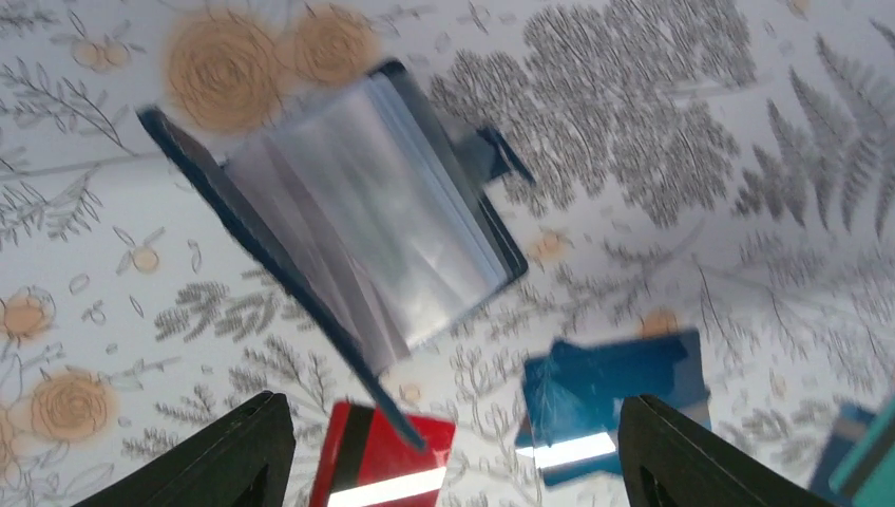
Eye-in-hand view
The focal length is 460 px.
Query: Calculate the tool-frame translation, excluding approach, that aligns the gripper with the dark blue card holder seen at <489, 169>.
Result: Right 1.3cm, then up 2.2cm.
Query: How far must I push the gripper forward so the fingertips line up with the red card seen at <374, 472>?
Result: Approximately 6.6cm.
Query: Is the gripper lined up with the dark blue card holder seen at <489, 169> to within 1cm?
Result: No.
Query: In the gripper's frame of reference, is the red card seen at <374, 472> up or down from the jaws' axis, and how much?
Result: Down 9.8cm.
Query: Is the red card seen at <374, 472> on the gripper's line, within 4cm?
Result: No.
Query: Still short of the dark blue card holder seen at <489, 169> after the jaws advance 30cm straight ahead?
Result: No.
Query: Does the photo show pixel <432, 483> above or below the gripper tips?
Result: Below.
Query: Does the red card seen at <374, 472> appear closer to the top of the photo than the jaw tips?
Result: No.
